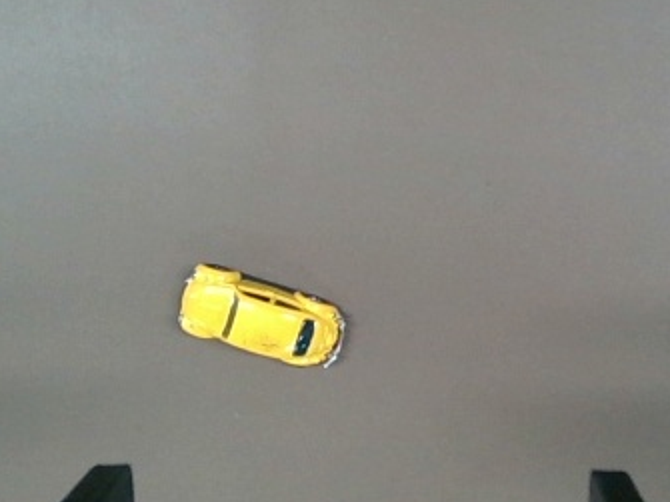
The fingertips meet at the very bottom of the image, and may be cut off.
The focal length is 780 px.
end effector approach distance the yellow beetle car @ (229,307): 33 cm
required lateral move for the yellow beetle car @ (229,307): Left
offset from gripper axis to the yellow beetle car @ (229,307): Left: 11 cm; down: 4 cm
